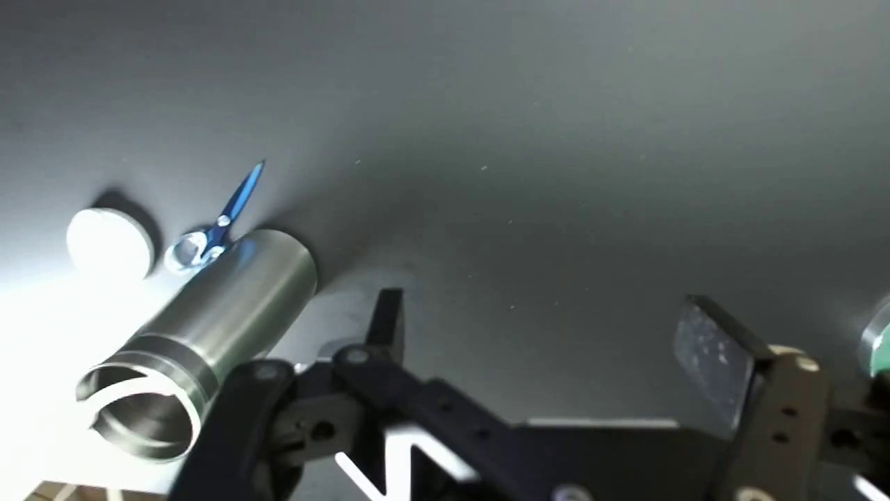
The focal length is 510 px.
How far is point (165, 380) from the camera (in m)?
0.322
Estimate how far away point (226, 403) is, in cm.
9.8
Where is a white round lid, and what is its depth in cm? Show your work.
Location: (109, 241)
Endpoints: (66, 237), (153, 251)
Apparent size = √((153 - 66)² + (251 - 237)²) = 88 px
Actual size ≈ 9.1 cm
Distance = focal length × actual size / apparent size = 510 × 9.1 / 88 = 52.7 cm
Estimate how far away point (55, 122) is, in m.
0.503
